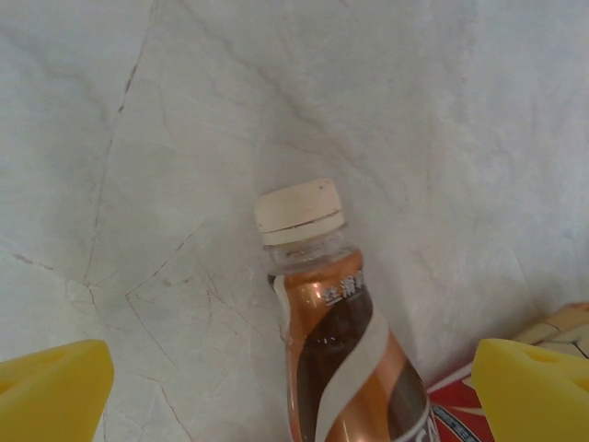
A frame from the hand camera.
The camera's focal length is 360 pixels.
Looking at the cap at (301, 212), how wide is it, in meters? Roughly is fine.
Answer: approx. 0.02 meters
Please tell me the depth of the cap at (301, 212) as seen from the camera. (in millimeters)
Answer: approx. 123 millimeters
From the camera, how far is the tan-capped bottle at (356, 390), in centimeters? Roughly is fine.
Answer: approx. 12 centimeters
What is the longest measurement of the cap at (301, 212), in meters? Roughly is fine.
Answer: approx. 0.03 meters
